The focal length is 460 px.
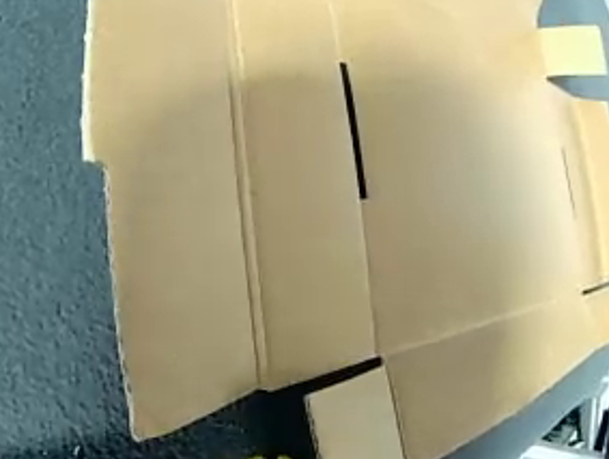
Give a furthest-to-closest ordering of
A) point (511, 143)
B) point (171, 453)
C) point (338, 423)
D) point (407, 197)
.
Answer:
point (511, 143), point (407, 197), point (338, 423), point (171, 453)

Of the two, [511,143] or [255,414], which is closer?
[255,414]

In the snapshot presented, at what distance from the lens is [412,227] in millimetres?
143

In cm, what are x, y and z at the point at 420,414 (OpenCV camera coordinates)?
(3.8, 5.8, 13.5)

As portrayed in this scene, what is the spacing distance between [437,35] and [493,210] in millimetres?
76

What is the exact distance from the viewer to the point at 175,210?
0.094 metres

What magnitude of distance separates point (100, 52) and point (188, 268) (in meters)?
0.052

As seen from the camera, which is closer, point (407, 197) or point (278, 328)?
point (278, 328)

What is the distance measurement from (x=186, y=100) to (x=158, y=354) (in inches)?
2.23

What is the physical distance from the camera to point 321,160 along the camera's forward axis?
0.400 feet

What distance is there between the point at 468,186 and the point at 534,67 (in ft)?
0.446

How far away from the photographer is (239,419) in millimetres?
99

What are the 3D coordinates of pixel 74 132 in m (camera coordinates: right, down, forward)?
(-0.047, -0.022, 0.086)

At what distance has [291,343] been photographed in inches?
4.24

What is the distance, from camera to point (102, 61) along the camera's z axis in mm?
88

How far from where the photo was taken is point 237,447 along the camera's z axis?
98mm

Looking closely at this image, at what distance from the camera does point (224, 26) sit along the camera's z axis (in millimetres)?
108

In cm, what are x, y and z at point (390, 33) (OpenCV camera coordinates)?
(3.1, -7.1, 15.1)

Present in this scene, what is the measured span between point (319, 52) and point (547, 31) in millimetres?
221

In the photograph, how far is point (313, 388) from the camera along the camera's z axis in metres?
0.111

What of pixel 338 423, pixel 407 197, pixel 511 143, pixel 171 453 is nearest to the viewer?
pixel 171 453

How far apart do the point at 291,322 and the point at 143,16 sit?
0.082 m

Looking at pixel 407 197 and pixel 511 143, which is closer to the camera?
pixel 407 197
